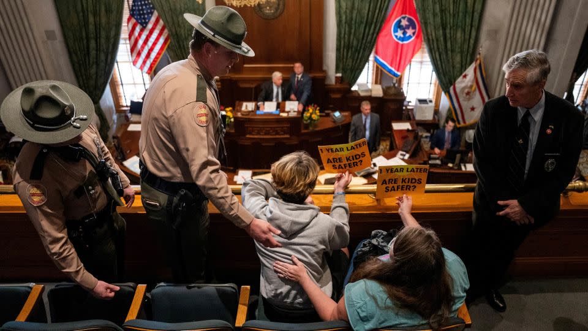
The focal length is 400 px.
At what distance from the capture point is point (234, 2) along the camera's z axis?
7016 mm

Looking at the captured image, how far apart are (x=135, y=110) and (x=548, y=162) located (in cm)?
725

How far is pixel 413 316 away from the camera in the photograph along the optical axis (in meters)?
1.66

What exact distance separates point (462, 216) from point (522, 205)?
1.24 ft

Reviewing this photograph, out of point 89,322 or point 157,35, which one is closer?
point 89,322

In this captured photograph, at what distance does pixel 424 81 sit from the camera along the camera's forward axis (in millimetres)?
8453

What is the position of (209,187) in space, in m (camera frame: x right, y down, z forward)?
(-0.37, 0.10, 1.76)

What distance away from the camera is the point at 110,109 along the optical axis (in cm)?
833

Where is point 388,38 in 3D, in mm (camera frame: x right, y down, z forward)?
(1836, -2453, 7770)

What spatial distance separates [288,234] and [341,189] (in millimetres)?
475

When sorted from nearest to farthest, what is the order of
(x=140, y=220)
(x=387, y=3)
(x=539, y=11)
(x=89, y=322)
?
(x=89, y=322) → (x=140, y=220) → (x=539, y=11) → (x=387, y=3)

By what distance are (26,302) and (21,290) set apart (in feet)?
0.22

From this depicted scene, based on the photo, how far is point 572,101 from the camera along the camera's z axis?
23.1ft

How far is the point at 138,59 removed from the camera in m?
7.75

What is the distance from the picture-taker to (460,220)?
2521 mm

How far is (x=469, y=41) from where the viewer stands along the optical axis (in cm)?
726

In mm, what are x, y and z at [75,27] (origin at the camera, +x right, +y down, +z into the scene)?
(-4027, -2529, 7367)

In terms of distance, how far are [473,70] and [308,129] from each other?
9.80ft

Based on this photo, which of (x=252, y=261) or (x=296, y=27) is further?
(x=296, y=27)

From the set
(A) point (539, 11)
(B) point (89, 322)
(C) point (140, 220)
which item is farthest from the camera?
(A) point (539, 11)

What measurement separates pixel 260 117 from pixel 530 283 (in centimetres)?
461

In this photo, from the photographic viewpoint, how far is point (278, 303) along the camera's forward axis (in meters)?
1.95

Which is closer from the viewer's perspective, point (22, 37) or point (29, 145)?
point (29, 145)
